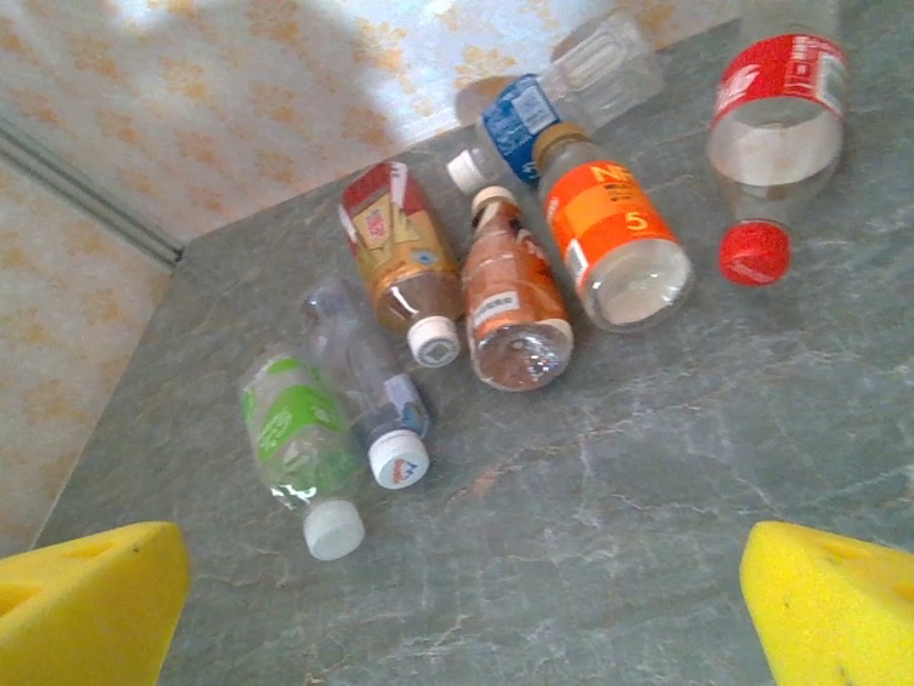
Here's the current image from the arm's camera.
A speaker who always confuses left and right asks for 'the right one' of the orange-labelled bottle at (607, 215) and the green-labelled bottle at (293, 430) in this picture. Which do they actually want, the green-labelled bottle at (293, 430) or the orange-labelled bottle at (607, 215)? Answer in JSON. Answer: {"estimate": "the green-labelled bottle"}
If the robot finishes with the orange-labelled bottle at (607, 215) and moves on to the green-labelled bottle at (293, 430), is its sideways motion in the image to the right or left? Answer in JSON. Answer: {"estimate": "left"}
